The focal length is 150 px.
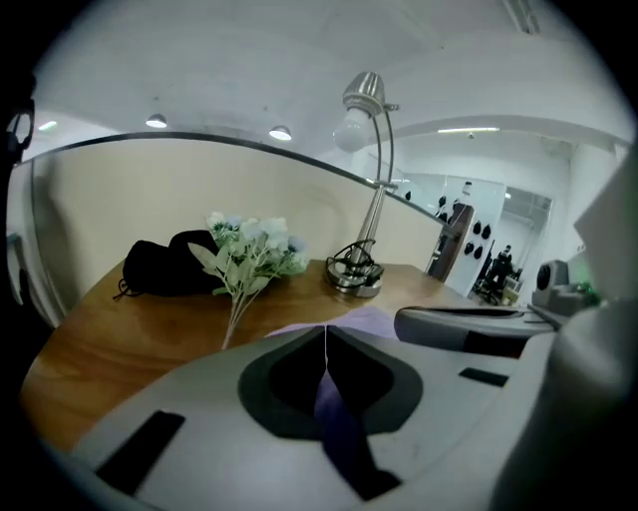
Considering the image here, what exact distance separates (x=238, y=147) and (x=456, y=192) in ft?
12.524

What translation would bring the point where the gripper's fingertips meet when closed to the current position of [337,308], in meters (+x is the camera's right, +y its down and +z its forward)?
(0.019, 0.045, 0.147)

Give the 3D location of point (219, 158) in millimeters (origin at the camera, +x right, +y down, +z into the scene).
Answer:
(-220, -205, 254)

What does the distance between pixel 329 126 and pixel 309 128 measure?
643mm

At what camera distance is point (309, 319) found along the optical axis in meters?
0.217

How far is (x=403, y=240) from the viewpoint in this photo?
587 millimetres

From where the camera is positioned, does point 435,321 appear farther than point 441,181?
No

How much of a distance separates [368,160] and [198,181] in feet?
12.441

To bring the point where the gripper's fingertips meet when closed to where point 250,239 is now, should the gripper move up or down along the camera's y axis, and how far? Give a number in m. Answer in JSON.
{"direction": "up", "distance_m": 0.076}

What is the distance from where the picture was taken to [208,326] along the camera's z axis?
0.495 ft

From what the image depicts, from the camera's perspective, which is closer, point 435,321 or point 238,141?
point 435,321

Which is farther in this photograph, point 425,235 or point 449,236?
point 449,236

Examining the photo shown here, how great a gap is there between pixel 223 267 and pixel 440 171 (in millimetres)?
4181

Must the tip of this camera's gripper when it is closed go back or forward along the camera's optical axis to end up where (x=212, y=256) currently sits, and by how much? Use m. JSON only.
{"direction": "forward", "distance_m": 0.062}

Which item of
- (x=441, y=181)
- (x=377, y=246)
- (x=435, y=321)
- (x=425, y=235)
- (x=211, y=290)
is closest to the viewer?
(x=435, y=321)

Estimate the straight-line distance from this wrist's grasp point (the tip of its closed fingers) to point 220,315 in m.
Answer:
0.162

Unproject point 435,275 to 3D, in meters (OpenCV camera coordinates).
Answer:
(0.967, 0.194, 1.107)

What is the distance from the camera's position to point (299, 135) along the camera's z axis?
11.285ft

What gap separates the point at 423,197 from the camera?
10.227 ft

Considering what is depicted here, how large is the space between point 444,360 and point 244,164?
40.4 cm

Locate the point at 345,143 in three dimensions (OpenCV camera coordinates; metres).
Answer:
(0.031, -0.149, 0.176)

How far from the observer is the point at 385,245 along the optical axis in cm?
54.9

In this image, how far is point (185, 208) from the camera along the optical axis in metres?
0.258

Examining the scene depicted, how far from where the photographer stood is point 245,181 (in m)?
0.296

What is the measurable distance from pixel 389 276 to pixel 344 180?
330 millimetres

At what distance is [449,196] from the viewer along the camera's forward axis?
2.552 meters

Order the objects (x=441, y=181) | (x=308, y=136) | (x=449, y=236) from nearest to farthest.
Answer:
(x=449, y=236)
(x=441, y=181)
(x=308, y=136)
